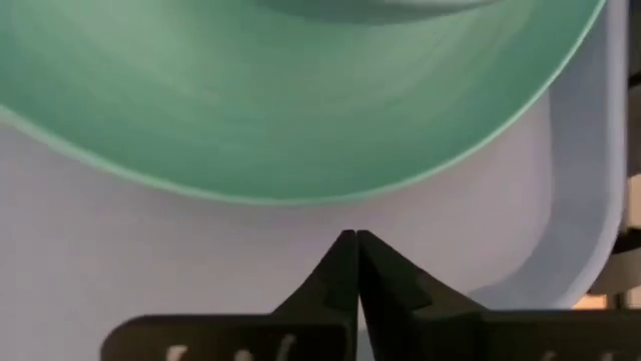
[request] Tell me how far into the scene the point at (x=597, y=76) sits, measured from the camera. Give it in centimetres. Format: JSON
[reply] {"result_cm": 15}
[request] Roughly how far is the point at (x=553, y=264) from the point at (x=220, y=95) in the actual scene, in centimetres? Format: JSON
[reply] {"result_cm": 19}
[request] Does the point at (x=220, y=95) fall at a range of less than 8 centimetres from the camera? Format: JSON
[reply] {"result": false}
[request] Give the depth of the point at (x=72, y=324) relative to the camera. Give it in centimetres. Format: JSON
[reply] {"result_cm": 12}
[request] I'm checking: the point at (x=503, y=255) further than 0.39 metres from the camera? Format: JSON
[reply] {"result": false}
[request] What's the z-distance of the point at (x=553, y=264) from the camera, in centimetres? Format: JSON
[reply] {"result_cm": 17}
